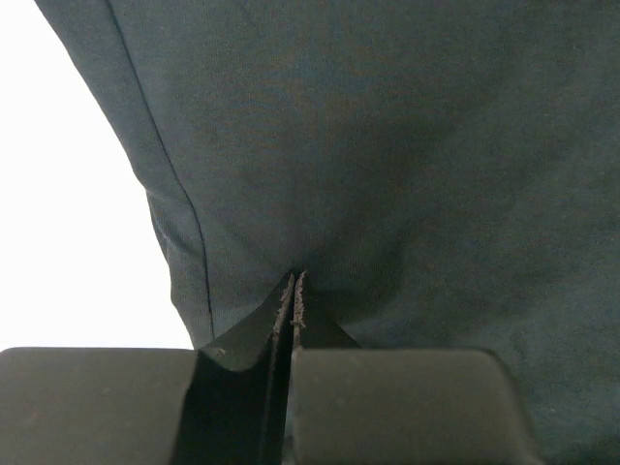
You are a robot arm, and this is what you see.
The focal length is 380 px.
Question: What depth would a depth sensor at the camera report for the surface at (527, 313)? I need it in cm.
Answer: 14.2 centimetres

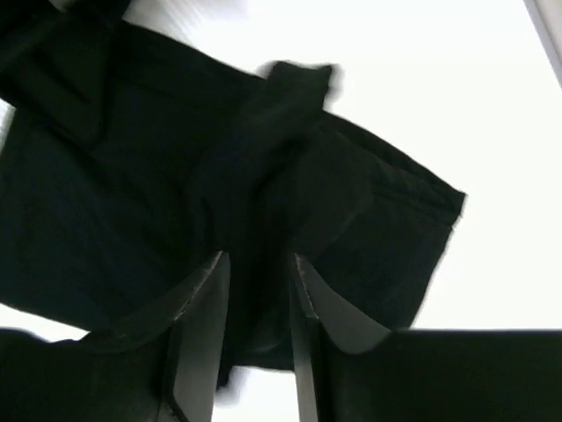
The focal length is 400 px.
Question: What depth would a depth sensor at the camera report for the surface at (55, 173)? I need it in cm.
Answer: 24.1 centimetres

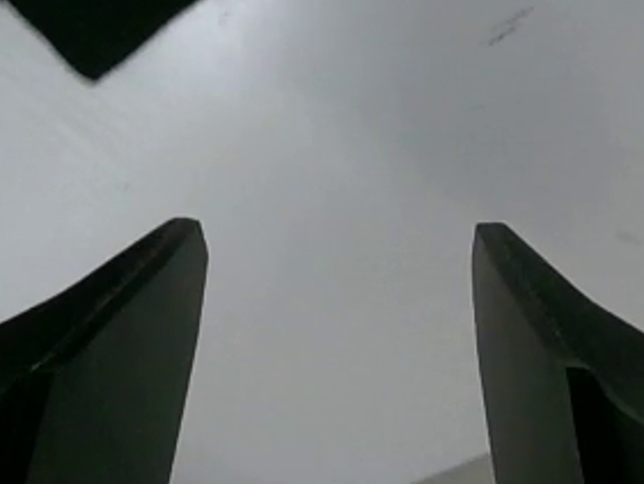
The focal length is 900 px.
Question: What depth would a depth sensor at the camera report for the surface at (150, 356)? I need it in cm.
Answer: 12.0 centimetres

